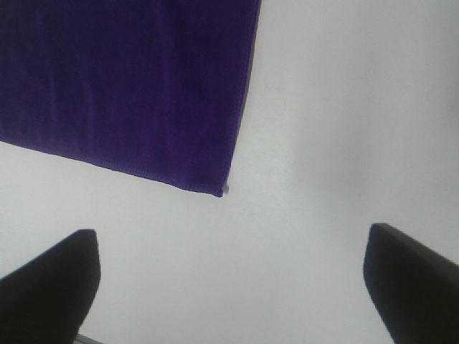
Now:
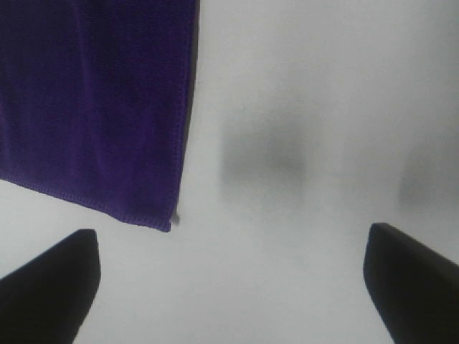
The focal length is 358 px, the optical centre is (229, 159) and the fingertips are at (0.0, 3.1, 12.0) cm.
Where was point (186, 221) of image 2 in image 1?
[234, 189]
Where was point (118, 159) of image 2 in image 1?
[184, 142]
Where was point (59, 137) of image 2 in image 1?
[137, 127]
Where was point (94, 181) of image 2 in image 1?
[162, 160]
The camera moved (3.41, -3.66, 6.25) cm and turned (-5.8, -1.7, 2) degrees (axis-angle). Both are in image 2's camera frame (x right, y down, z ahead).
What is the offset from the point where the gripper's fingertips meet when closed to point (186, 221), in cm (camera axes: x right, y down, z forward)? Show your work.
Same point in image 1: (234, 189)
Lens distortion: small
Corrected for the turn = (234, 189) rotated by (5.8, 1.7, -2) degrees = (245, 152)
Disparity in y = 152 - 221 = -69 px
Pixels from centre = 152 - 159 = -7 px
Depth = (focal length * move down - pixels from centre * move ahead) / disparity = (358 * (-3.66) - (-7) * 6.25) / (-69) = (-1310.28 - (-43.75)) / (-69) = -1266.53 / (-69) = 18.4 cm
Right of the camera = (x - centre x) * depth / focal length = (186 - 229) * 18.4 / 358 = -2.2 cm
Down from the camera = (y - centre y) * depth / focal length = (221 - 159) * 18.4 / 358 = 3.2 cm
Offset = (right, down, depth) - fingertips = (-2.2, 3.2, 18.4) - (0.0, 3.1, 12.0) = (-2.2, 0.1, 6.4) cm
Between the fingers? no
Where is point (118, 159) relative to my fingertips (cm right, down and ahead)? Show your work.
Same point in image 1: (184, 142)
Lens distortion: small
Corrected for the turn = (184, 142) rotated by (5.8, 1.7, -2) degrees = (193, 107)
Disparity in x = 193 - 118 = 75 px
Pixels from centre = 193 - 229 = -36 px
Depth = (focal length * move right - pixels from centre * move ahead) / disparity = (358 * 3.41 - (-36) * 6.25) / 75 = (1220.78 - (-225)) / 75 = 1445.78 / 75 = 19.3 cm
Right of the camera = (x - centre x) * depth / focal length = (118 - 229) * 19.3 / 358 = -6.0 cm
Down from the camera = (y - centre y) * depth / focal length = (159 - 159) * 19.3 / 358 = 0.0 cm
Offset = (right, down, depth) - fingertips = (-6.0, 0.0, 19.3) - (0.0, 3.1, 12.0) = (-6.0, -3.1, 7.3) cm
Between the fingers? no
